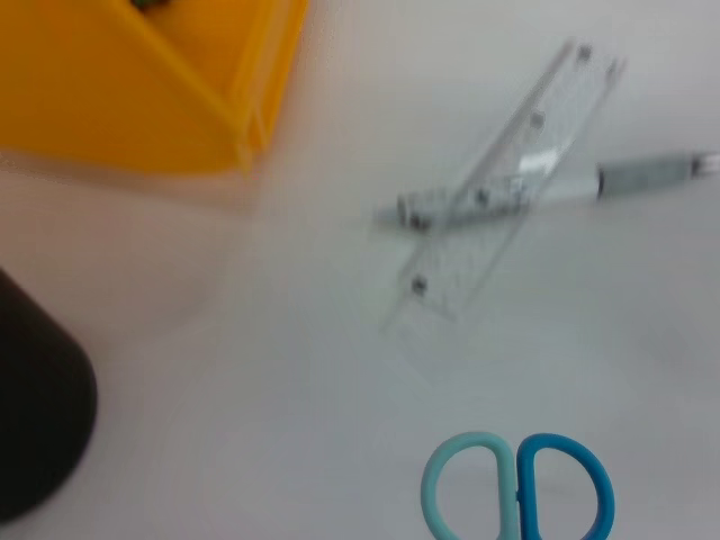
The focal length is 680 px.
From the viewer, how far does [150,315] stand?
275 mm

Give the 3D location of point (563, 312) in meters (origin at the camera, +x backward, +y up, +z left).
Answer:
(-0.273, -0.016, -0.083)

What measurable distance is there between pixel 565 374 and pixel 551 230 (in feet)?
0.206

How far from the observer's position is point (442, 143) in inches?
12.12

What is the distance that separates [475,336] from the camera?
0.883ft

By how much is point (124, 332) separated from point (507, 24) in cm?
22.9

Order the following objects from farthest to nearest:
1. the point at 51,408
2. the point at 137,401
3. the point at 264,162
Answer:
the point at 264,162 > the point at 137,401 > the point at 51,408

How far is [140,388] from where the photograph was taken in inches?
10.32

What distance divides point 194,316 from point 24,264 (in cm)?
7.5

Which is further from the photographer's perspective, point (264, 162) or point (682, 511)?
point (264, 162)

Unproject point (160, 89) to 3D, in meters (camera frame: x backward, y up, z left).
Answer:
(-0.229, 0.061, 0.064)

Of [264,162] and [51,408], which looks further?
[264,162]

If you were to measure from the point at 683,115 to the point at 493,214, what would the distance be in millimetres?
102

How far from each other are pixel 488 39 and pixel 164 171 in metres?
0.166

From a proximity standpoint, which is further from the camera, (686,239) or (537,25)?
(537,25)

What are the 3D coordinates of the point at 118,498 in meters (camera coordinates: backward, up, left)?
(-0.245, -0.080, 0.083)

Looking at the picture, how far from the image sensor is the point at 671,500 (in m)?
0.242

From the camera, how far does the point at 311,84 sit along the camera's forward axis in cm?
32.2

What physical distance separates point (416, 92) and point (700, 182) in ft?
0.425

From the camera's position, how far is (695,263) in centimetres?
28.2

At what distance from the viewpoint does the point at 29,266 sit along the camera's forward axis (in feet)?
0.933

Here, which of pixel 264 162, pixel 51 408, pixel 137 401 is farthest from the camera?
pixel 264 162

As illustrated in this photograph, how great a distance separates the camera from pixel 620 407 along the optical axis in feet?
0.841
